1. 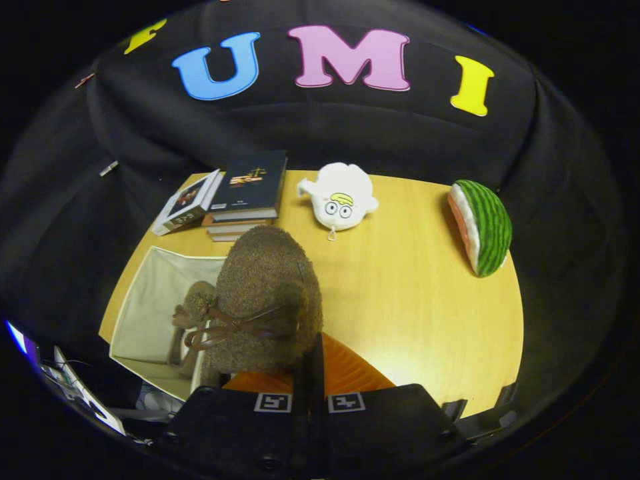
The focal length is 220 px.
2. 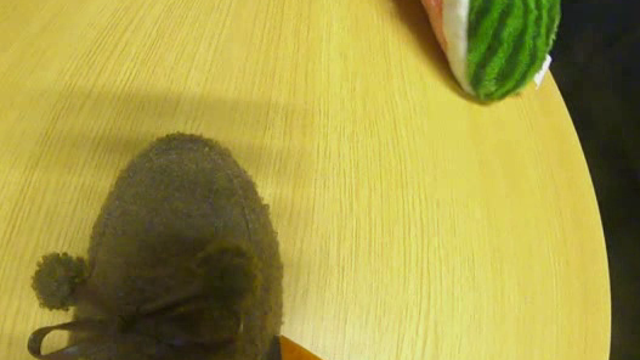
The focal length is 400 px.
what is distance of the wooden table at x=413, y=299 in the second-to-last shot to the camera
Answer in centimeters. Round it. Approximately 41 cm
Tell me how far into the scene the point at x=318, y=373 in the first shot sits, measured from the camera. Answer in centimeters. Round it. Approximately 9 cm
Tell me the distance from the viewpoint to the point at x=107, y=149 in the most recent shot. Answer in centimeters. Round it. Approximately 21 cm
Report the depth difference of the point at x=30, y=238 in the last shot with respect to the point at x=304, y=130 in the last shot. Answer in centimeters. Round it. Approximately -8 cm
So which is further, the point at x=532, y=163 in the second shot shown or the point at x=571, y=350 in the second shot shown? The point at x=532, y=163 in the second shot shown
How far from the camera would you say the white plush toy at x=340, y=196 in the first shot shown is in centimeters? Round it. Approximately 49 cm
